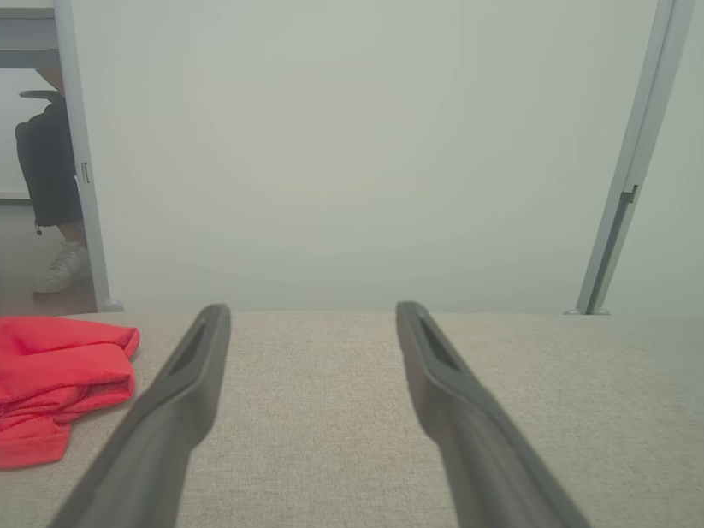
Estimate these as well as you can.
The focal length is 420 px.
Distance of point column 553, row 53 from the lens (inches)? 29.2 in.
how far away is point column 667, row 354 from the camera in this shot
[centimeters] 46.7 cm.
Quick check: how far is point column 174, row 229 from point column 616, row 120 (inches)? 32.5 in.
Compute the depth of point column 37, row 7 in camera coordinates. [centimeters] 63.0 cm.
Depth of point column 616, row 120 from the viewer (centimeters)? 79.2 cm.
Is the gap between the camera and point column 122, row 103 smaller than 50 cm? No.
